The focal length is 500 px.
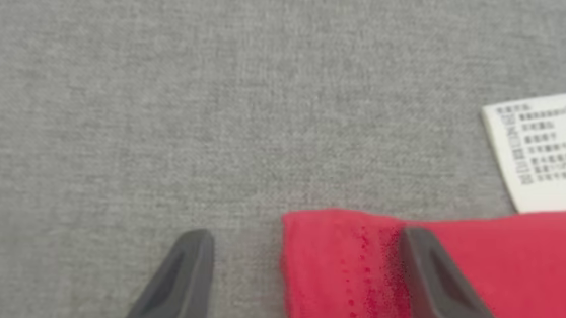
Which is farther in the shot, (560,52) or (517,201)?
(560,52)

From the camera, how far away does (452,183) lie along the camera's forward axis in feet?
0.372

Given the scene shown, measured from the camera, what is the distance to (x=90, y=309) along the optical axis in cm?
9.7

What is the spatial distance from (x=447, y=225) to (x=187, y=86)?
68 millimetres

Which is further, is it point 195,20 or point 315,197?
point 195,20

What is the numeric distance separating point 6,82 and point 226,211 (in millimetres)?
60

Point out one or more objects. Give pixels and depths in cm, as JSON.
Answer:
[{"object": "care label", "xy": [550, 150], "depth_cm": 11.9}]

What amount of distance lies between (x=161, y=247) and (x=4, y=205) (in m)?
0.034

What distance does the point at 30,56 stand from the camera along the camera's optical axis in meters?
0.123

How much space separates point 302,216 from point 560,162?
0.213ft

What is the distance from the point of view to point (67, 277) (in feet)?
0.326

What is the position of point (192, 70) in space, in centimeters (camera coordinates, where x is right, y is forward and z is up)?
(-2.2, 12.4, 2.1)

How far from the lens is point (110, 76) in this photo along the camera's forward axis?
121 mm

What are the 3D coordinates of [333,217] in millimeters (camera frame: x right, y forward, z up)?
(10, 105, -12)

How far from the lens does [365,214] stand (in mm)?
106

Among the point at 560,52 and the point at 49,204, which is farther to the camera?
the point at 560,52

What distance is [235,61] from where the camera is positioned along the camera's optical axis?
0.413 feet

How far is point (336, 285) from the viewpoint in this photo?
97mm
